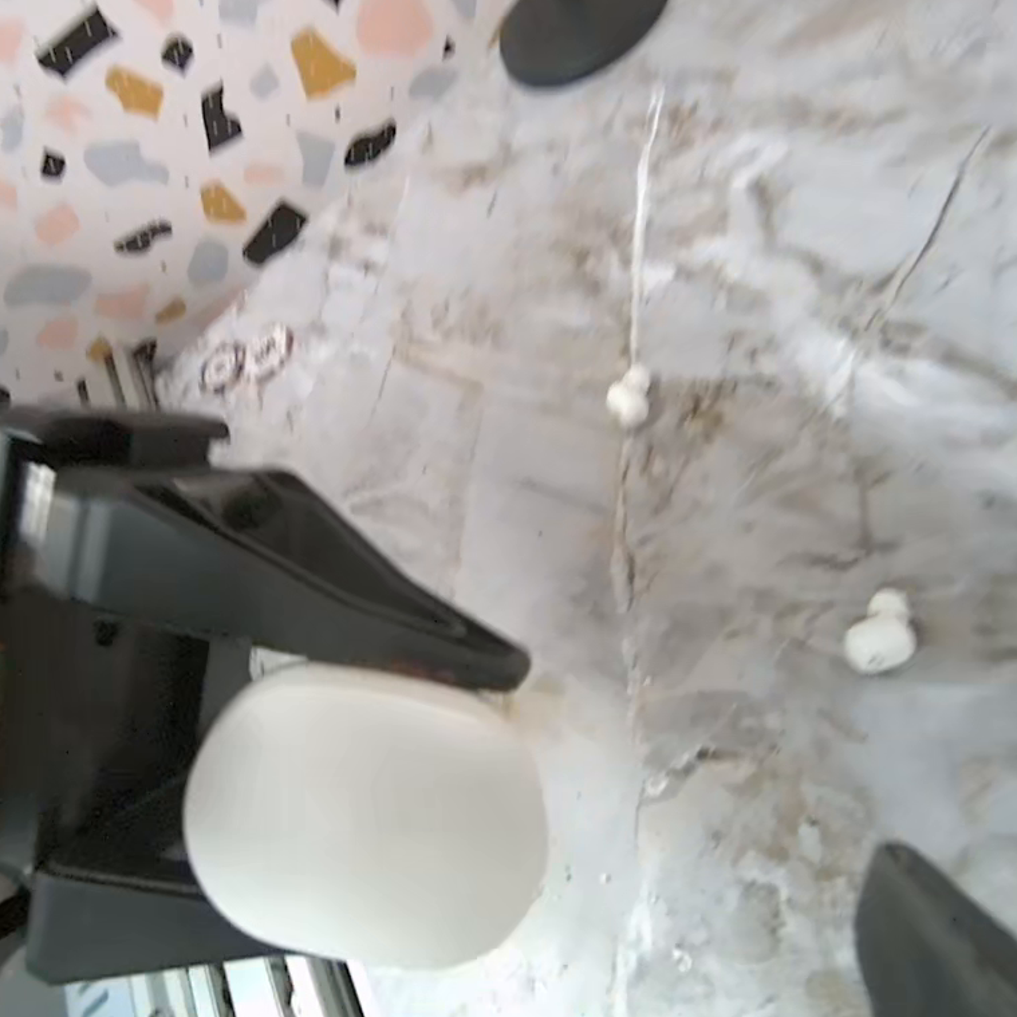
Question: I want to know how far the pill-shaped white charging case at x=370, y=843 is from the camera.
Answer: Close to 13.9 cm.

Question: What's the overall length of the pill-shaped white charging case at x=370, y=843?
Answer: It comes to about 5.7 cm.

